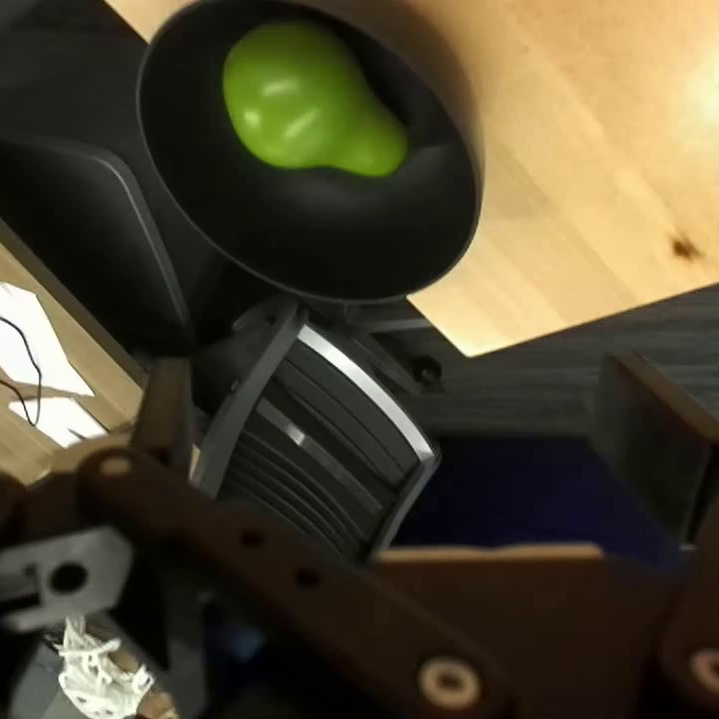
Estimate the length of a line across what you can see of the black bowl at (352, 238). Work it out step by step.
True size ≈ 17.1 cm
Opposite edges: (152, 40), (457, 260)
Size in the image = √((457 - 152)² + (260 - 40)²) = 376 px
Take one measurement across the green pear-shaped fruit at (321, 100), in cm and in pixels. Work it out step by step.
True size ≈ 6.3 cm
Opposite edges: (250, 150), (362, 73)
Size in the image = √((362 - 250)² + (150 - 73)²) = 136 px
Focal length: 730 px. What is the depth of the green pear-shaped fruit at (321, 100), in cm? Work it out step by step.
Distance = focal length · true size / size in the image = 730 · 6.3 / 136 = 33.8 cm
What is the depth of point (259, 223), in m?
0.411
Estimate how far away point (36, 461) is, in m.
1.633
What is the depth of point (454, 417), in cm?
205.5
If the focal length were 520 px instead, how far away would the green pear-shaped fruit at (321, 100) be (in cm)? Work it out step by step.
Distance = focal length · true size / size in the image = 520 · 6.3 / 136 = 24.1 cm
